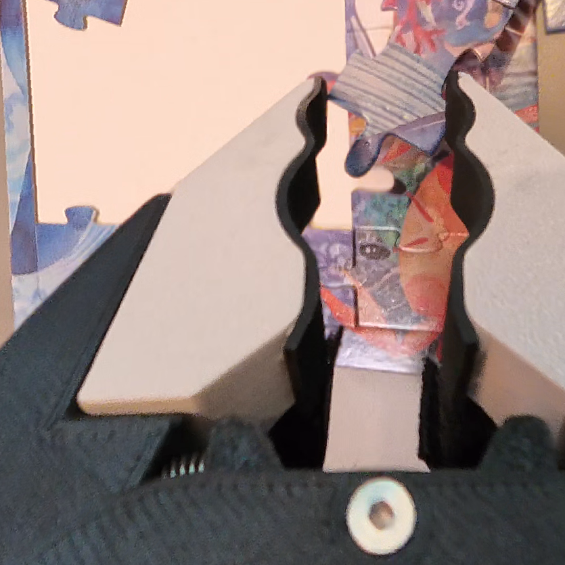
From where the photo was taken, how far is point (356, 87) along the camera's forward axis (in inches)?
5.56

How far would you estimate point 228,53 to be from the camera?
19.2 centimetres

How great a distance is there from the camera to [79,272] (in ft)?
0.289

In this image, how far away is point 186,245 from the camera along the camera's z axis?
0.290 ft

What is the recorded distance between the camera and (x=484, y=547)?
0.052m

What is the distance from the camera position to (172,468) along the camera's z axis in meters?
0.071

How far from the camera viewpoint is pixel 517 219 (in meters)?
0.082

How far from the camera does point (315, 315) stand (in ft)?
0.259

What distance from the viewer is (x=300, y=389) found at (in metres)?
0.082
